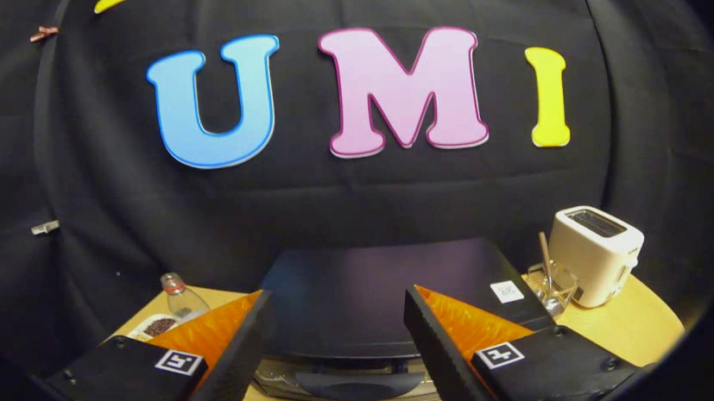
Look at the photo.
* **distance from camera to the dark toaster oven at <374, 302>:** 28cm
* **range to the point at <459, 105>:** 56cm
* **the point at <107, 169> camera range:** 52cm
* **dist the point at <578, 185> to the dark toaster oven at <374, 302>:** 76cm
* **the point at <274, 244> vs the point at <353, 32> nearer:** the point at <353, 32>
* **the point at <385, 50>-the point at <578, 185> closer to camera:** the point at <385, 50>
